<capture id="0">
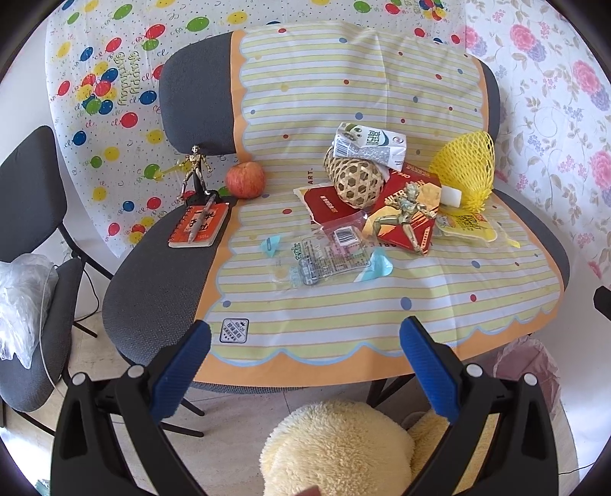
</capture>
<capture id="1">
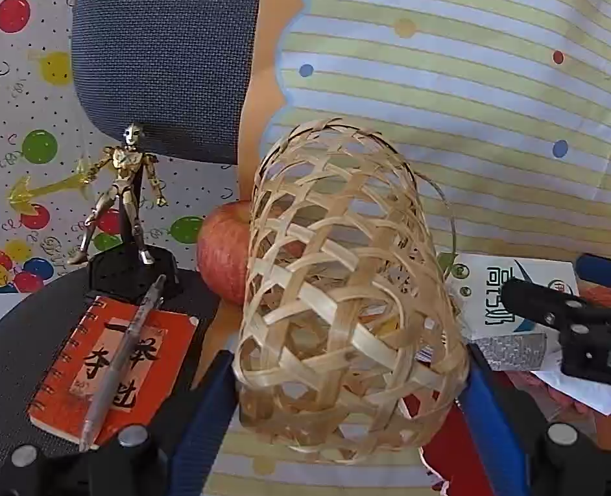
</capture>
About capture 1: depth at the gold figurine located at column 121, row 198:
264 millimeters
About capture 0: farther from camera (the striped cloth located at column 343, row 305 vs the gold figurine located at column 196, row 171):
the gold figurine
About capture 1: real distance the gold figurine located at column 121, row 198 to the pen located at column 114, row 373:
125 millimeters
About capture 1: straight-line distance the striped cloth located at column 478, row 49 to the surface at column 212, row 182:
327 millimeters
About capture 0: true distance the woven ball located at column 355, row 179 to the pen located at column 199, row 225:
242 millimeters
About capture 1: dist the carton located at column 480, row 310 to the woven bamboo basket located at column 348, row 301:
152 millimeters
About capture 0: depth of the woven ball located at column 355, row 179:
299 millimeters
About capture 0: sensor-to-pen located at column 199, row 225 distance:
339 millimeters
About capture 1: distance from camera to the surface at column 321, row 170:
143 millimeters
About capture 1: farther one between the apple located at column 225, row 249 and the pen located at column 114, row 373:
the apple
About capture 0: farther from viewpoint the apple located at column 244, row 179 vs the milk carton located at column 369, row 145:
the apple
